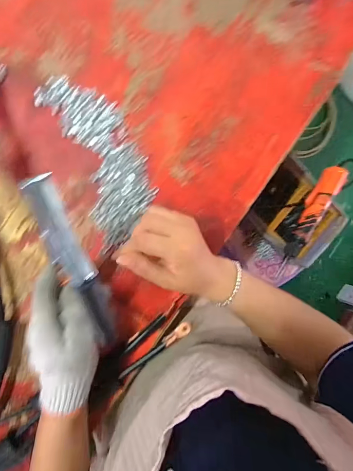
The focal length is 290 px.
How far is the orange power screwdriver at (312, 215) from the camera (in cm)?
67.2
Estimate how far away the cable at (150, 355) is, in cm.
36.7
